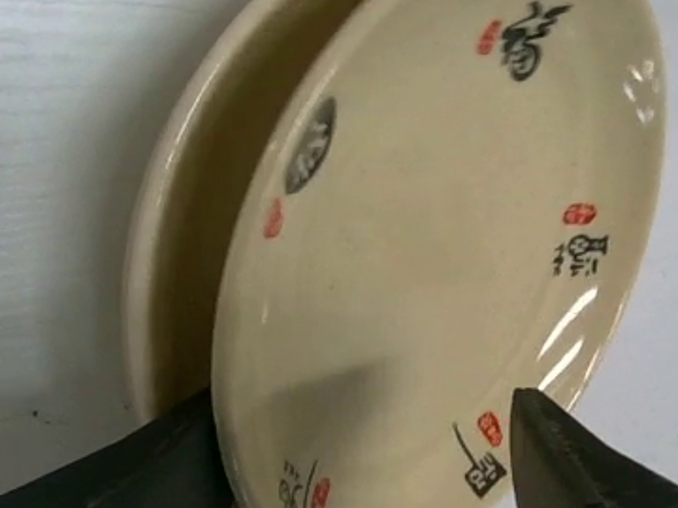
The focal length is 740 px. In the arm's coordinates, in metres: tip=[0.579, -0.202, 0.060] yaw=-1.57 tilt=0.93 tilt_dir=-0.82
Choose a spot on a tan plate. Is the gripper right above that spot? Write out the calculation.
Tan plate: at (443, 226)
Spot straight below the gripper: (319, 379)
Error right in the picture ≈ 0.040 m
Error up in the picture ≈ 0.028 m
Picture right, in the arm's axes = (cos(yaw), sin(yaw)) = (cos(-1.57), sin(-1.57)) = (0.001, -1.000)
Picture up, in the arm's axes = (-sin(yaw), cos(yaw)) = (1.000, 0.001)
Move = error right * picture right + error up * picture up = 0.040 * (0.001, -1.000) + 0.028 * (1.000, 0.001) = (0.028, -0.040) m
Goal = tip + move = (0.579, -0.202) + (0.028, -0.040) = (0.607, -0.242) m
Distance to move = sqrt(0.028^2 + (-0.040)^2) = 0.049 m
Lined up (within 0.02 m)? 0.049 >= 0.02, so no
